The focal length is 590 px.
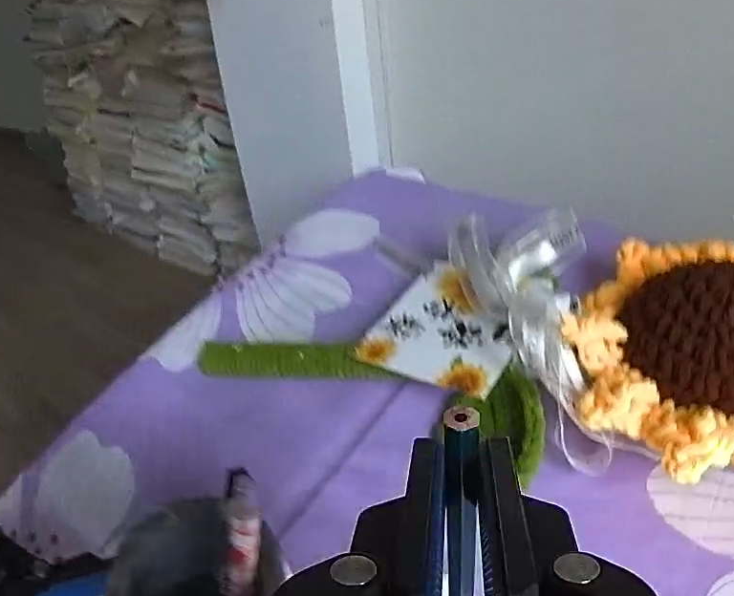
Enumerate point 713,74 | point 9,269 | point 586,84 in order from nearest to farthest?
point 713,74 → point 586,84 → point 9,269

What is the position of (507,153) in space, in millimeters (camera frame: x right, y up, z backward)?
(172, 183, -709)

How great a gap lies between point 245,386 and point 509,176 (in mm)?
484

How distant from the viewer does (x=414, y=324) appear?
0.366m

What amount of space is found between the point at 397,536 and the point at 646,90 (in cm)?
60.7

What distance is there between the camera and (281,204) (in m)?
0.923

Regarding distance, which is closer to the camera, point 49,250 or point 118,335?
point 118,335

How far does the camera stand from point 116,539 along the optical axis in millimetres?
301

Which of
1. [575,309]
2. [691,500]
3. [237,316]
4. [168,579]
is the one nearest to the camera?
[168,579]

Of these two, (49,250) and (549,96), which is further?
(49,250)

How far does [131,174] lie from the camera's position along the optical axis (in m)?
1.340

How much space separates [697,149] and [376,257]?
38.2cm

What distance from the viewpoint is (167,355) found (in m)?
0.413

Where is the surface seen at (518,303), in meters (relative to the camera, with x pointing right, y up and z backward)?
(0.085, -0.003, -0.326)

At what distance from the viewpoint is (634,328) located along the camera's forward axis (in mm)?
303

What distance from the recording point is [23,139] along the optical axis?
7.746 feet

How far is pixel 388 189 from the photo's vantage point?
0.553m

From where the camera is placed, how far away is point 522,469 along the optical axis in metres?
0.271

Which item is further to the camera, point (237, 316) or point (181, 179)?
point (181, 179)

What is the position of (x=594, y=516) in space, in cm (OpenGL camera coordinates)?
(11.6, -11.5, -27.6)

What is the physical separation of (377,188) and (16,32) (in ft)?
7.322

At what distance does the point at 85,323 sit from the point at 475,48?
1.105m

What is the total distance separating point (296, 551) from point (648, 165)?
555 millimetres
